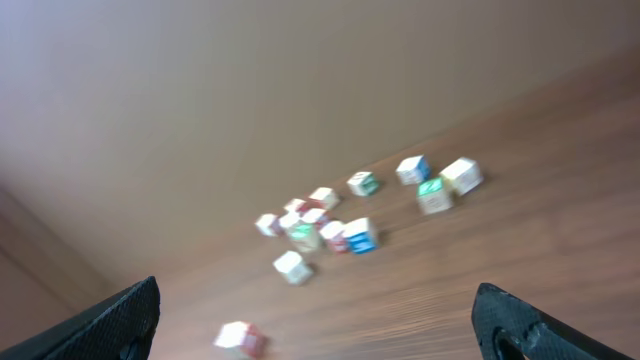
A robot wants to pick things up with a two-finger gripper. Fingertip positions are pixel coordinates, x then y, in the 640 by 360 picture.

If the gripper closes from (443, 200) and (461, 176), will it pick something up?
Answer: No

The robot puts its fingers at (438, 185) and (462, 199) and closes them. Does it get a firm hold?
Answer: Yes

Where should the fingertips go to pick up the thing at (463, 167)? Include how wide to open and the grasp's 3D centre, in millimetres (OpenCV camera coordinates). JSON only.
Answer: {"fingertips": [[419, 209], [484, 175]], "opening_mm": 90, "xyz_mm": [172, 18, 413]}

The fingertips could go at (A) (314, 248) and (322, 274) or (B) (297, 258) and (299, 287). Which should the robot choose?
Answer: B

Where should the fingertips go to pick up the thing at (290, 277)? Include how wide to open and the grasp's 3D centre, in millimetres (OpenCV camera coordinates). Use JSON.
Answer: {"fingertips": [[282, 285], [310, 260]], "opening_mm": 51, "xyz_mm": [-28, 132, 456]}

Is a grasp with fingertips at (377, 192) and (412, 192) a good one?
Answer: No

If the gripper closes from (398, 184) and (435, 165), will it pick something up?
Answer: Yes

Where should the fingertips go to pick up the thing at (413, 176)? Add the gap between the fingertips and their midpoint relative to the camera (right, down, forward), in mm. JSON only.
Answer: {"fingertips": [[402, 189], [429, 159]], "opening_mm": 74, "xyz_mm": [154, -8, 498]}

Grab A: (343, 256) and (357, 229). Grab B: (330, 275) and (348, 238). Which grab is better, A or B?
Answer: A

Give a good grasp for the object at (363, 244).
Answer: [[354, 259], [371, 223]]

